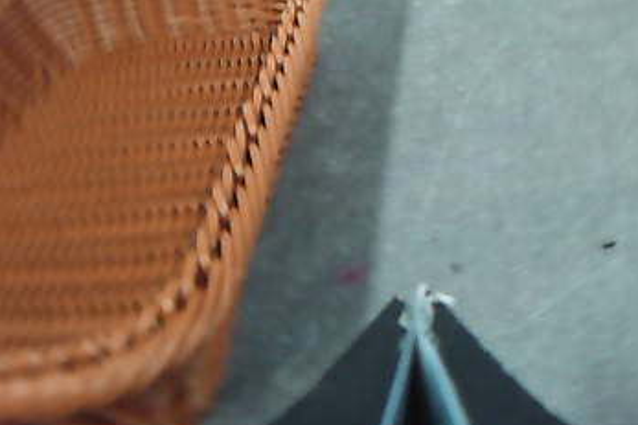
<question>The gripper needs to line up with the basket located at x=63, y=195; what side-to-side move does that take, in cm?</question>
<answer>left 14.6 centimeters</answer>
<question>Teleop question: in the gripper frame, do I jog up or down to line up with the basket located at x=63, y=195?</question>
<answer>down</answer>
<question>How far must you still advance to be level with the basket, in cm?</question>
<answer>about 19.3 centimeters</answer>
